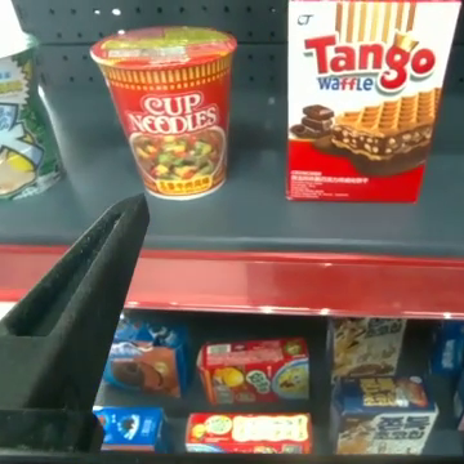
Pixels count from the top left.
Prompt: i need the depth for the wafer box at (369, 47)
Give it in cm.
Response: 25

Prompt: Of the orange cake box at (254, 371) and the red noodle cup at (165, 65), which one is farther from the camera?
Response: orange cake box

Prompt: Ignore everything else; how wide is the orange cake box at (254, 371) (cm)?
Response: 9

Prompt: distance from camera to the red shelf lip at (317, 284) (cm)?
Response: 27

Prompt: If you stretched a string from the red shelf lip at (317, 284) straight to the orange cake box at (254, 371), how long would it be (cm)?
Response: 36

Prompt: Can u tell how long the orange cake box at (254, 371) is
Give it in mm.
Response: 150

